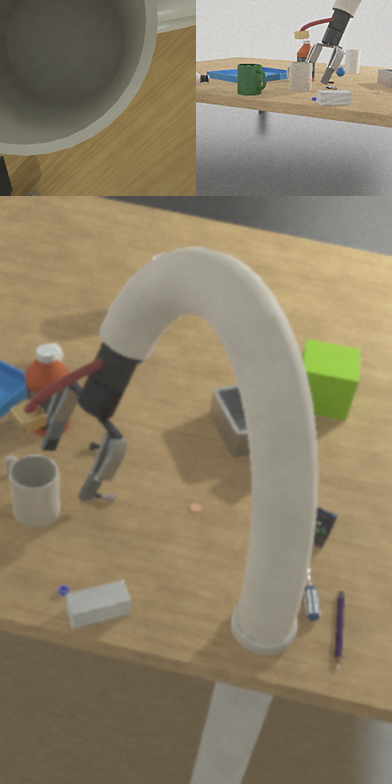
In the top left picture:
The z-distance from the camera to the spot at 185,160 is 6.3 in.
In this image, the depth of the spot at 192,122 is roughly 6.2 in.
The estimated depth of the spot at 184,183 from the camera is 6.4 in.
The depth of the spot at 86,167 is 6.4 in.
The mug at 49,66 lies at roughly 6.0 in from the camera.
